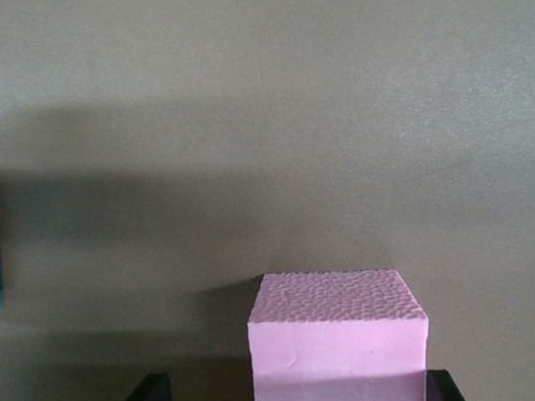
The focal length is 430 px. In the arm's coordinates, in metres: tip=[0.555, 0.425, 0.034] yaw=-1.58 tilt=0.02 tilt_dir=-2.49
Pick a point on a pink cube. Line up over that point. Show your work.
Pink cube: at (336, 383)
Going straight down, the gripper lands at: (299, 379)
Gap right in the image: about 0.014 m
Gap up in the image: about 0.010 m
Image right, in the arm's axes = (cos(yaw), sin(yaw)) = (cos(-1.58), sin(-1.58)) = (-0.009, -1.000)
Image up, in the arm's axes = (-sin(yaw), cos(yaw)) = (1.000, -0.009)
Move = gap right * image right + gap up * image up = 0.014 * (-0.009, -1.000) + 0.010 * (1.000, -0.009) = (0.010, -0.014) m
New position = tip + move = (0.555, 0.425) + (0.010, -0.014) = (0.565, 0.411) m
Distance to move = sqrt(0.010^2 + (-0.014)^2) = 0.017 m
Lined up to begin with (within 0.02 m)? 0.017 < 0.02, so yes
